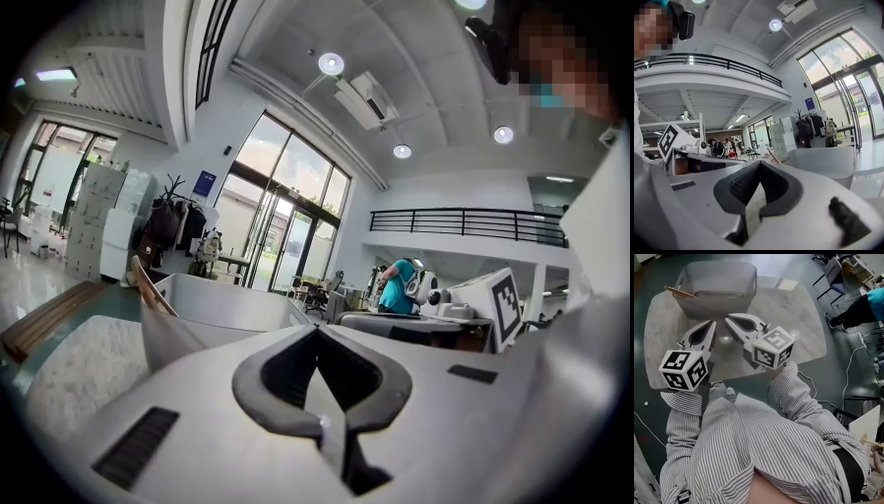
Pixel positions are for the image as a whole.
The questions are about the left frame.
If I'm looking through this camera, how far away is the point at 345,309 in meters? Answer in JSON. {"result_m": 1.75}
Report the depth value at the point at 192,271. Report lengths in meters. Answer in JSON. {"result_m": 2.15}
Which of the point at 438,196 and the point at 213,239 is at the front, depth-wise? Answer in JSON. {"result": "point at 213,239"}
Find the distance between the point at 426,254 and the camera. Report lengths in meters. Answer in JSON. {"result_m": 4.57}
